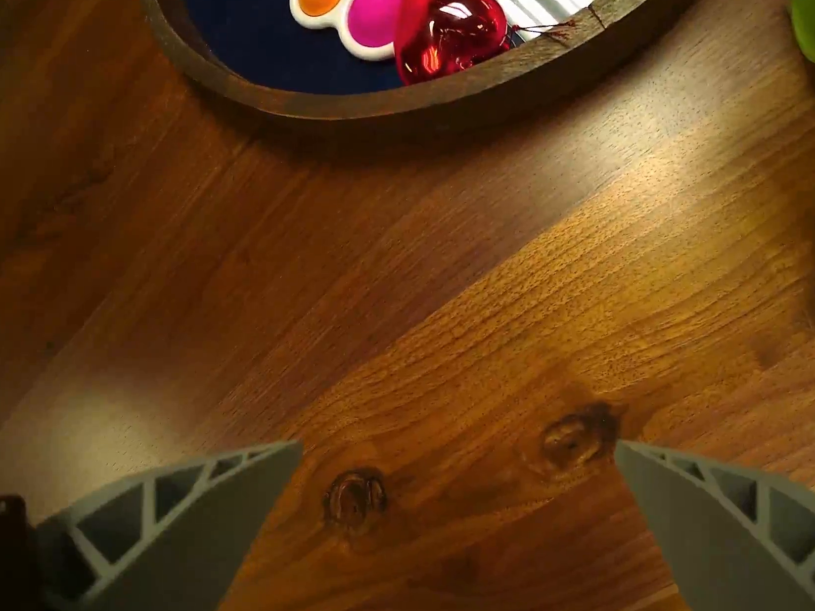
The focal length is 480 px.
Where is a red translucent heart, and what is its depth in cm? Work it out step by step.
Pixel: (449, 29)
Edge pixels: (394, 37), (504, 14)
Apparent size = sqrt((504 - 394)^2 + (37 - 14)^2) = 112 px
Physical size: about 5.9 cm
Distance = focal length * physical size / apparent size = 480 * 5.9 / 112 = 25.3 cm
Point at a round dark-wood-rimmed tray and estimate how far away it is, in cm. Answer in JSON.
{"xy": [563, 60], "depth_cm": 21.5}
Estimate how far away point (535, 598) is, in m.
0.267
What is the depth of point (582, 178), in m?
0.257
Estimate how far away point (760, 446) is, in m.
0.234
